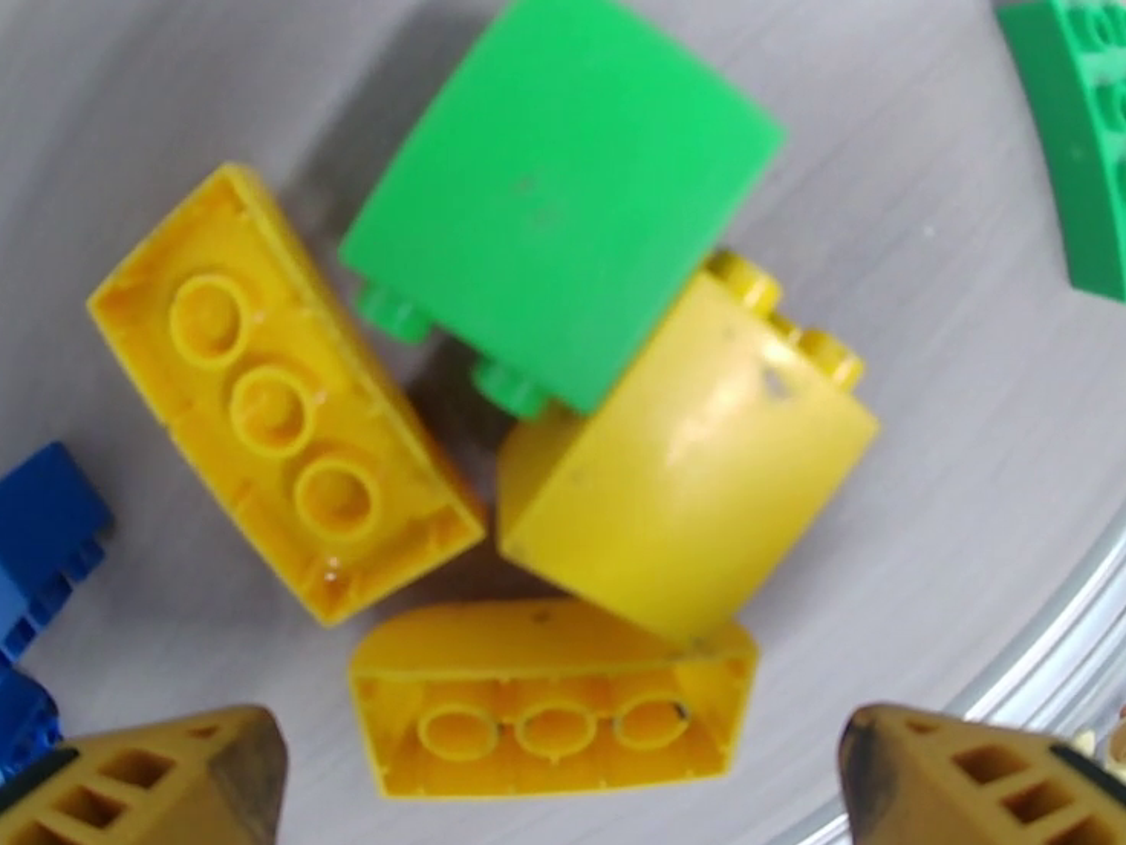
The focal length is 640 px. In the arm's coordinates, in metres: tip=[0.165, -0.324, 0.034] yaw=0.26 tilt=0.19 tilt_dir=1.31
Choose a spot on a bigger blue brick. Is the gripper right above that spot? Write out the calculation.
Bigger blue brick: at (20, 544)
Spot straight below the gripper: (558, 726)
Error right in the picture ~ -0.090 m
Error up in the picture ~ 0.035 m
Picture right, in the arm's axes = (cos(yaw), sin(yaw)) = (cos(0.26), sin(0.26)) = (0.966, 0.257)
Picture up, in the arm's axes = (-sin(yaw), cos(yaw)) = (-0.257, 0.966)
Move = error right * picture right + error up * picture up = -0.090 * (0.966, 0.257) + 0.035 * (-0.257, 0.966) = (-0.096, 0.011) m
Target = tip + move = (0.165, -0.324) + (-0.096, 0.011) = (0.069, -0.313) m
Distance to move = sqrt((-0.096)**2 + 0.011**2) = 0.097 m
Lined up (within 0.02 m)? 0.097 >= 0.02, so no
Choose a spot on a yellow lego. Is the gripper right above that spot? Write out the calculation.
Yellow lego: at (242, 351)
Spot straight below the gripper: (558, 726)
Error right in the picture ~ -0.046 m
Error up in the picture ~ 0.061 m
Picture right, in the arm's axes = (cos(yaw), sin(yaw)) = (cos(0.26), sin(0.26)) = (0.966, 0.257)
Picture up, in the arm's axes = (-sin(yaw), cos(yaw)) = (-0.257, 0.966)
Move = error right * picture right + error up * picture up = -0.046 * (0.966, 0.257) + 0.061 * (-0.257, 0.966) = (-0.060, 0.047) m
Target = tip + move = (0.165, -0.324) + (-0.060, 0.047) = (0.105, -0.277) m
Distance to move = sqrt((-0.060)**2 + 0.047**2) = 0.076 m
Lined up (within 0.02 m)? 0.076 >= 0.02, so no
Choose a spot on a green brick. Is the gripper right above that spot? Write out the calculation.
Green brick: at (582, 163)
Spot straight below the gripper: (558, 726)
Error right in the picture ~ -0.001 m
Error up in the picture ~ 0.082 m
Picture right, in the arm's axes = (cos(yaw), sin(yaw)) = (cos(0.26), sin(0.26)) = (0.966, 0.257)
Picture up, in the arm's axes = (-sin(yaw), cos(yaw)) = (-0.257, 0.966)
Move = error right * picture right + error up * picture up = -0.001 * (0.966, 0.257) + 0.082 * (-0.257, 0.966) = (-0.022, 0.079) m
Target = tip + move = (0.165, -0.324) + (-0.022, 0.079) = (0.143, -0.245) m
Distance to move = sqrt((-0.022)**2 + 0.079**2) = 0.082 m
Lined up (within 0.02 m)? 0.082 >= 0.02, so no
